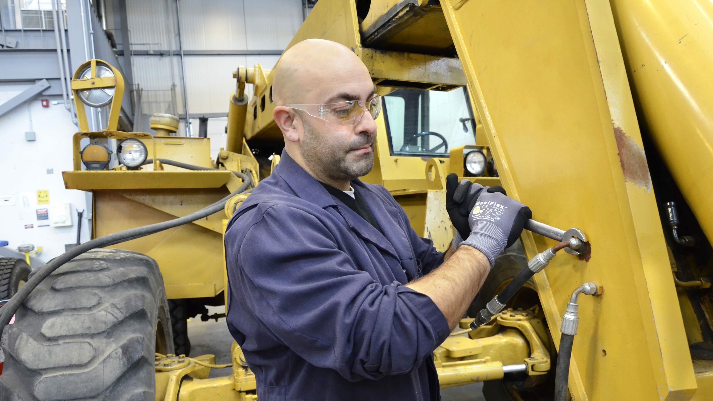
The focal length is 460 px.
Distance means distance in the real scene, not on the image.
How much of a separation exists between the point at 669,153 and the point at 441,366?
1.33 meters

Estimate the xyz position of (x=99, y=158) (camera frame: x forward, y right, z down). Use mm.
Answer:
(2477, -1388, -225)

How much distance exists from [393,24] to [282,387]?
4.81ft

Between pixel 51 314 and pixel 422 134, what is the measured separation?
284cm

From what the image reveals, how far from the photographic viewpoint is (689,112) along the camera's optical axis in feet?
3.46

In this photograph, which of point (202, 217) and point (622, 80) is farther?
point (202, 217)

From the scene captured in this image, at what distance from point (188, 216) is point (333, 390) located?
4.82 feet

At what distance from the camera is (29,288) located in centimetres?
177

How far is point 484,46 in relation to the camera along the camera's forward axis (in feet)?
4.85

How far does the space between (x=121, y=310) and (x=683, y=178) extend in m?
1.91

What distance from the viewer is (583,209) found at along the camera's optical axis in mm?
1206

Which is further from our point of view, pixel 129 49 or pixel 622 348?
pixel 129 49

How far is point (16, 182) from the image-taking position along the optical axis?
25.5ft

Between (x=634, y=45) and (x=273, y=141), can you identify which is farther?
(x=273, y=141)

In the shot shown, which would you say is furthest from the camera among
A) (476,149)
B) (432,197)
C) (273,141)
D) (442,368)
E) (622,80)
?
(273,141)

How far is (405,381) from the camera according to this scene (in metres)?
1.26

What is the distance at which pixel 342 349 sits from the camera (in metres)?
1.01

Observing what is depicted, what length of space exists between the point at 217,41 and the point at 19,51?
245 inches

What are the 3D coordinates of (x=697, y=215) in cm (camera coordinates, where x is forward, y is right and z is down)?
(110, 82, 4)

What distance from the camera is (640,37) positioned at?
1142 mm

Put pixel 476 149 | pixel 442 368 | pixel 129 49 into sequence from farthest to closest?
pixel 129 49, pixel 476 149, pixel 442 368

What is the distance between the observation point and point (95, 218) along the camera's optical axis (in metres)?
2.72

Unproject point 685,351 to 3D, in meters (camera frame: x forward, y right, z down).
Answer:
(1.05, 0.76, 0.35)
